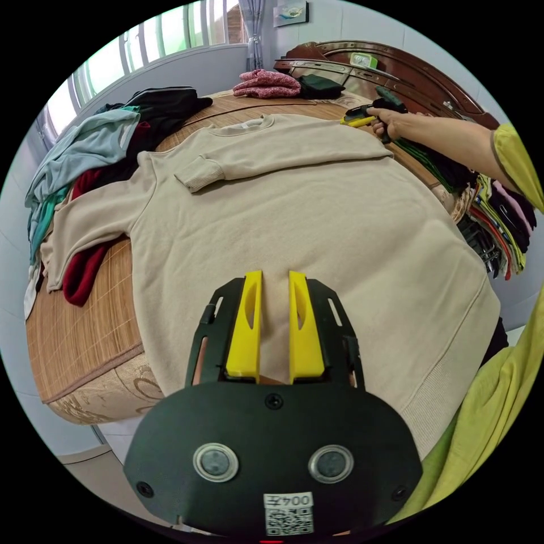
greater camera distance (the spot at pixel (366, 289), the spot at pixel (205, 165)): spot at pixel (205, 165)
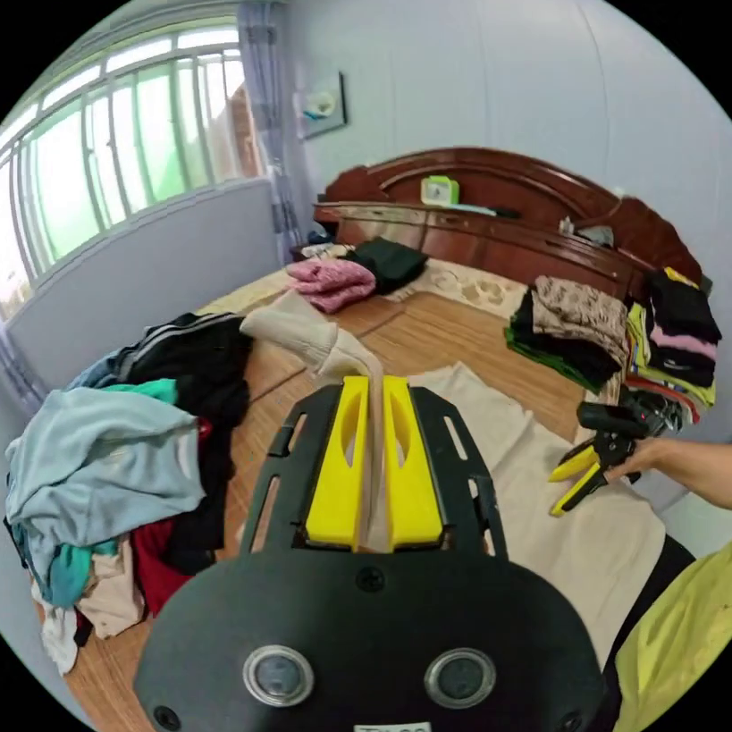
greater camera distance (the spot at pixel (201, 520), the spot at pixel (393, 336)): spot at pixel (393, 336)
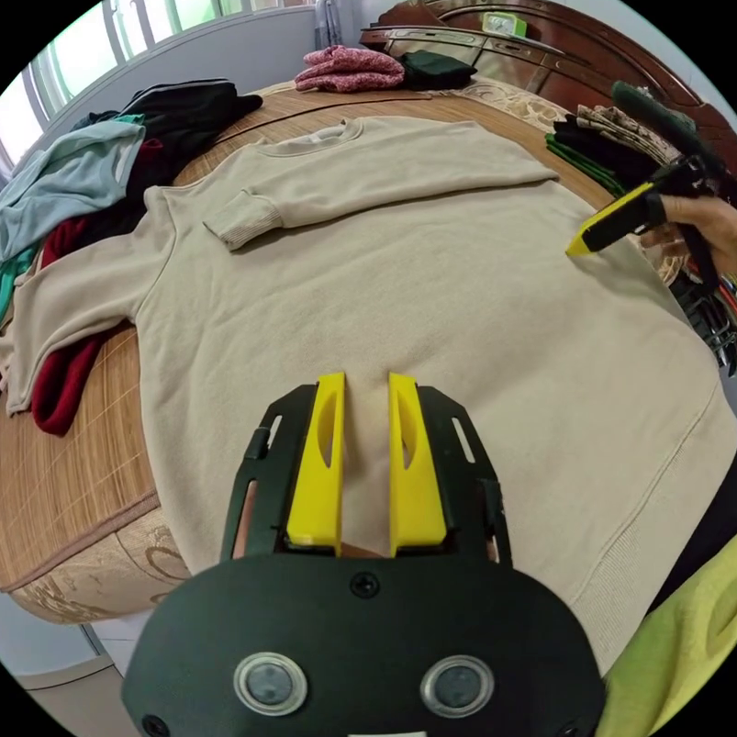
greater camera distance (the spot at pixel (475, 207), the spot at pixel (249, 356)): spot at pixel (475, 207)
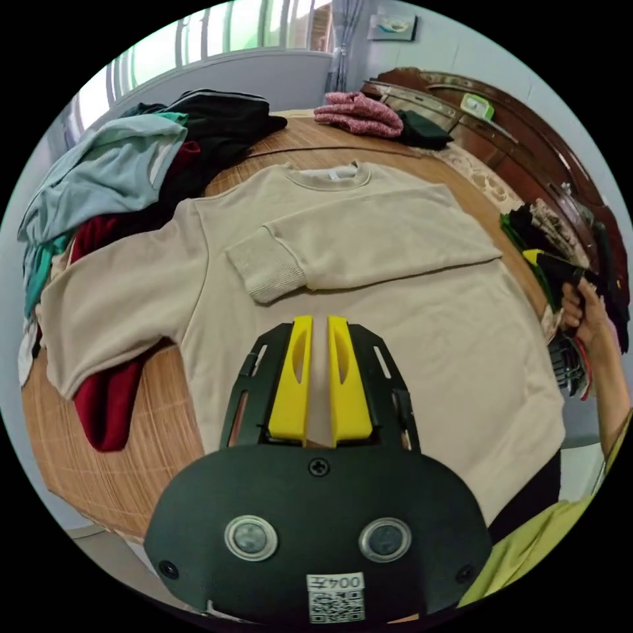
greater camera distance (the spot at pixel (208, 254), the spot at pixel (223, 213)): spot at pixel (223, 213)
